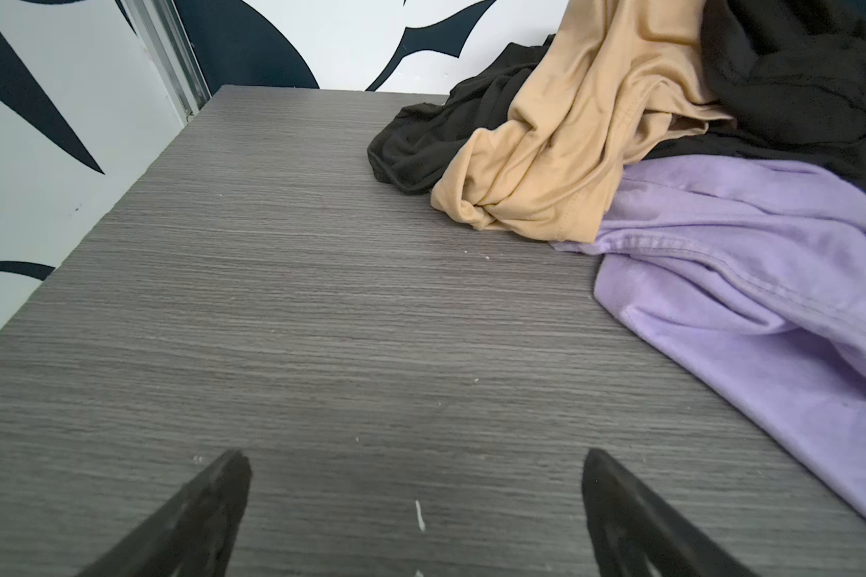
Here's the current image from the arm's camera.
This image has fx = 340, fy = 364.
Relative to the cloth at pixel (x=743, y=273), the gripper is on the left.
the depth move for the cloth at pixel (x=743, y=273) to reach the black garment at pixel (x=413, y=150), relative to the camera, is farther
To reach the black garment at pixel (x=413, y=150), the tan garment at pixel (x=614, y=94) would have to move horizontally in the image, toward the left.
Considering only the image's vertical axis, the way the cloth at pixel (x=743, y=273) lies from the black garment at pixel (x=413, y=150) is down.
